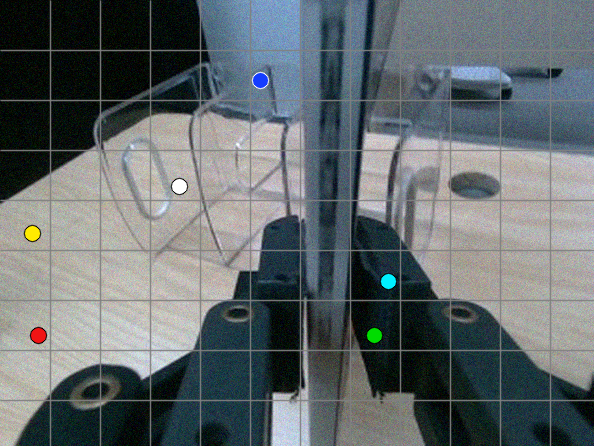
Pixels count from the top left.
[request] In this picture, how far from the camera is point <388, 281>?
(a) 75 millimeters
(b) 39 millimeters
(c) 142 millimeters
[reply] (a)
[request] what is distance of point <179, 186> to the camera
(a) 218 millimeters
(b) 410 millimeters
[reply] (b)
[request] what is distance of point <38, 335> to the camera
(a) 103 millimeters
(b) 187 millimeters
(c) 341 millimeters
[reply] (c)
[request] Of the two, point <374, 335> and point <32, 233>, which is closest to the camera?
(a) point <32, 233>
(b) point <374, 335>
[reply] (b)
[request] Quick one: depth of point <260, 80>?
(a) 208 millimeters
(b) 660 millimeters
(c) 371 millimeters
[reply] (c)
